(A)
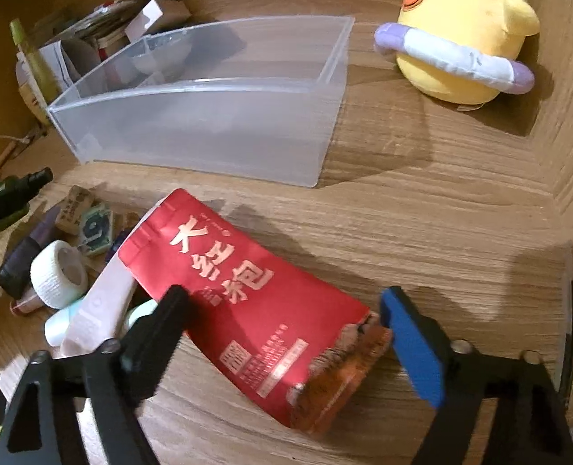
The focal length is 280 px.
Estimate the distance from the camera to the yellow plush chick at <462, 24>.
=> roughly 12.9 cm
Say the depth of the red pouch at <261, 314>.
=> roughly 10.0 cm
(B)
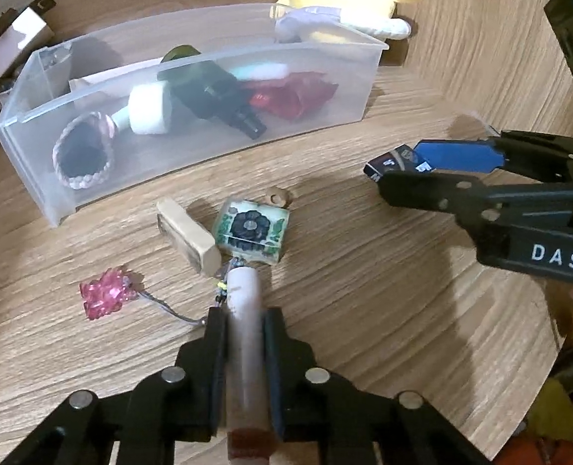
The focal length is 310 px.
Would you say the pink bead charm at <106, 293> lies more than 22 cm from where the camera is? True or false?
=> false
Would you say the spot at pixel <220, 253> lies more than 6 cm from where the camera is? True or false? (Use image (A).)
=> true
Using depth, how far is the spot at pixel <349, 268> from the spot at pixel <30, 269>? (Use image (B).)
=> roughly 17.9 cm
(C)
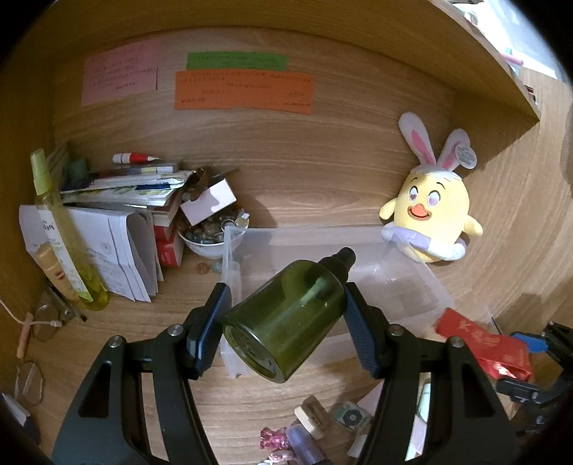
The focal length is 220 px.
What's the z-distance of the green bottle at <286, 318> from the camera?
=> roughly 8.2 cm
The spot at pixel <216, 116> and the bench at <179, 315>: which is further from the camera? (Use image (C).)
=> the spot at pixel <216, 116>
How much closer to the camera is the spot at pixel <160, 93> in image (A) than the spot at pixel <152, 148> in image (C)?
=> 13.8 cm
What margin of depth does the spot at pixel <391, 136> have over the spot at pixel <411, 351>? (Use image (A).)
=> roughly 11.9 cm
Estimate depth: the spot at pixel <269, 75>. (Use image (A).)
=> roughly 26.5 cm
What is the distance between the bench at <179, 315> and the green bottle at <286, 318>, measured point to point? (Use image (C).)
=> roughly 21.6 cm
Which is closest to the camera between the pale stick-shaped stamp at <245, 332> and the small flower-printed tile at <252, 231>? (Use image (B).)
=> the pale stick-shaped stamp
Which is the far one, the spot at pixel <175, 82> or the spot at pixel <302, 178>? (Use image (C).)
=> the spot at pixel <302, 178>
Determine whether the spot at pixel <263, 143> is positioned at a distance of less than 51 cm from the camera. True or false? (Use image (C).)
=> true
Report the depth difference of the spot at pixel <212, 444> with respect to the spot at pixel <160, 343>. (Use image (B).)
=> roughly -2.3 cm
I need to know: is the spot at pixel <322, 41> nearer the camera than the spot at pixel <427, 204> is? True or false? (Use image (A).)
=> false
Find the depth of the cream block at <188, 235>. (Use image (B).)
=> roughly 13.0 cm
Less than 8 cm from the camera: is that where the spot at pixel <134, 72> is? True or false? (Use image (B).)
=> false
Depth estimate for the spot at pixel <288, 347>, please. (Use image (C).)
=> roughly 7.5 cm
